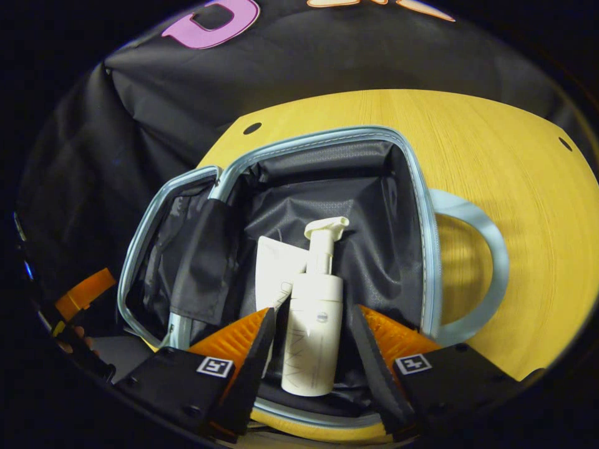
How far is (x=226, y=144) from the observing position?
52.7 centimetres

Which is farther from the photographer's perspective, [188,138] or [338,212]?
[188,138]

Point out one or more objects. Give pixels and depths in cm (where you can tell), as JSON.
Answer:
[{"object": "white tube", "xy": [277, 274]}, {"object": "pump bottle", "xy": [314, 317], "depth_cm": 13.9}]

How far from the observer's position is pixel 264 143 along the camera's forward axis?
43.4 cm

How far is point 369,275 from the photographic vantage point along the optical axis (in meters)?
0.182

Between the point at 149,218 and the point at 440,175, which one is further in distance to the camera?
the point at 149,218

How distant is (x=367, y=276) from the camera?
0.183 meters

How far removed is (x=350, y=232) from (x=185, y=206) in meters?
0.310

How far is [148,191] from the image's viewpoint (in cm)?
60.0

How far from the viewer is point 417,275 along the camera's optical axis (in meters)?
0.117

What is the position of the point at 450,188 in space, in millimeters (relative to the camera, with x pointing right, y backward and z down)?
(195, -204, -56)

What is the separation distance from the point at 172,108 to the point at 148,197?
0.412 m

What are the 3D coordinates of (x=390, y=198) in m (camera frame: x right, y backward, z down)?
(0.097, -0.200, -0.032)

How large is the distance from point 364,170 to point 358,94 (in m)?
0.394

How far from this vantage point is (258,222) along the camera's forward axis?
0.876 ft

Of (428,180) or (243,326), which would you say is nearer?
(243,326)

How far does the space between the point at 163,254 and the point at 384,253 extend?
1.129ft

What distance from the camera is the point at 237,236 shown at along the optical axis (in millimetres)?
246
